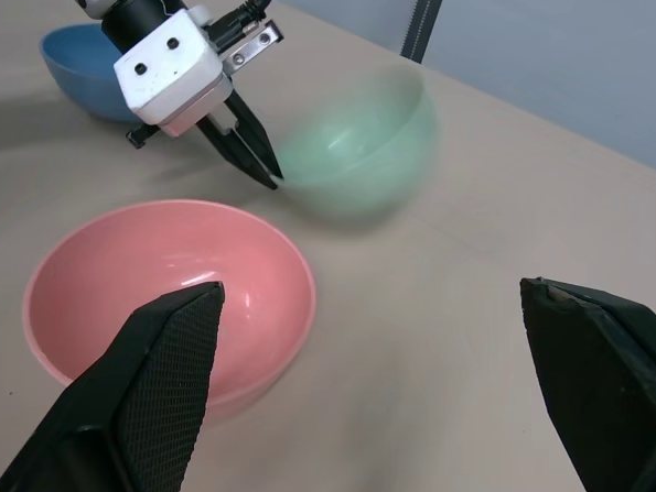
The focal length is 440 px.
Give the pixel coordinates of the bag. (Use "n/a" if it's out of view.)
n/a
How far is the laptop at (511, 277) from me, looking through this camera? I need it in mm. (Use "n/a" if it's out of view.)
n/a
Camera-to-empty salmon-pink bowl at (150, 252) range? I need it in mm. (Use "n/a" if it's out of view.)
256
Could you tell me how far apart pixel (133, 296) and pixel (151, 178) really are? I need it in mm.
130
